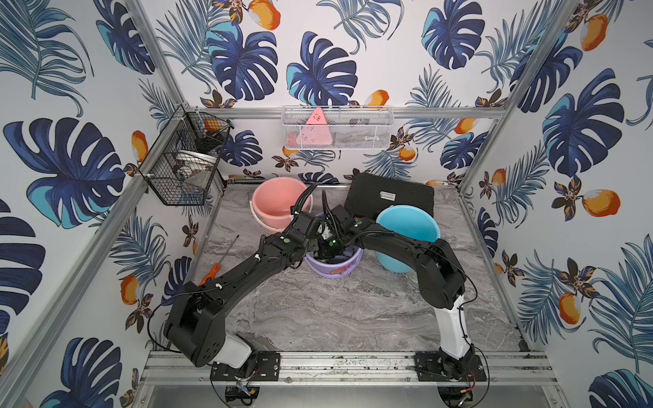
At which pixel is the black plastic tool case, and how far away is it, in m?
(371, 194), 1.114 m
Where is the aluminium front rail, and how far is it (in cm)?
(508, 369), 77.2 cm
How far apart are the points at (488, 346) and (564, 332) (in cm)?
20.0
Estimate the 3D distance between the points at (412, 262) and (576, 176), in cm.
54.3
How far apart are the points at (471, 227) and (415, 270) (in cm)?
73.6
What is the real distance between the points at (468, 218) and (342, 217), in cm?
72.4
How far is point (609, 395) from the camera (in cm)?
59.5
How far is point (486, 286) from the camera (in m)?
0.924
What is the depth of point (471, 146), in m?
1.095
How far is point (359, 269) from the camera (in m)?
0.970
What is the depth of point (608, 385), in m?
0.596
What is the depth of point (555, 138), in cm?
75.4
